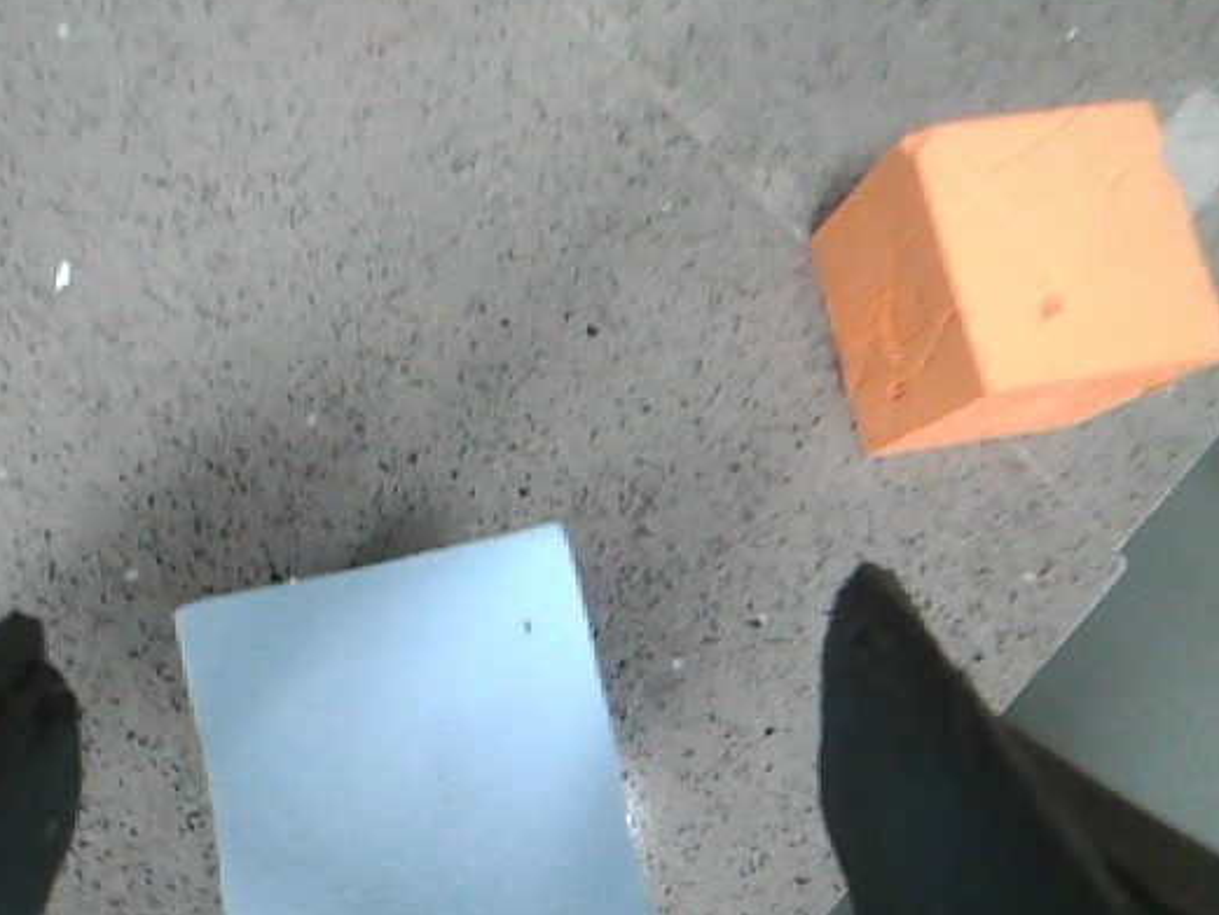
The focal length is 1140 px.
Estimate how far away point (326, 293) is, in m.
0.30
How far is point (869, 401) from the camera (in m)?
0.30
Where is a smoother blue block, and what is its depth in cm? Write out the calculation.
Pixel: (405, 726)
Edge pixels: (218, 826), (611, 740)
Span in the image = sqrt((611 - 218)**2 + (826 - 740)**2) = 402 px
Actual span ~ 5.5 cm
Depth = focal length * actual span / span in the image = 1140 * 5.5 / 402 = 15.6 cm
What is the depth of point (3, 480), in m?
0.28
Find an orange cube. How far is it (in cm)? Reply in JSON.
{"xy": [1014, 270], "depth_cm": 25.2}
